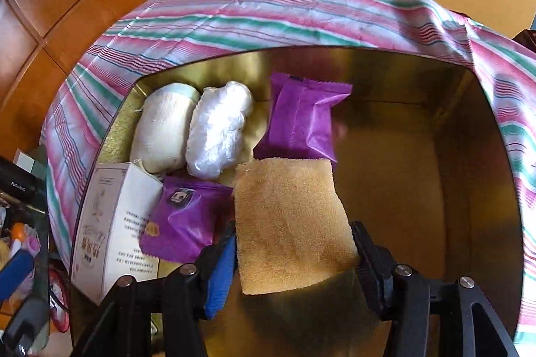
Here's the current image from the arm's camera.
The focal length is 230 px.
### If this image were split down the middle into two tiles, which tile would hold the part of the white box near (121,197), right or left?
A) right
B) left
B)

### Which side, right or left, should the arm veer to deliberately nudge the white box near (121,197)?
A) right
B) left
B)

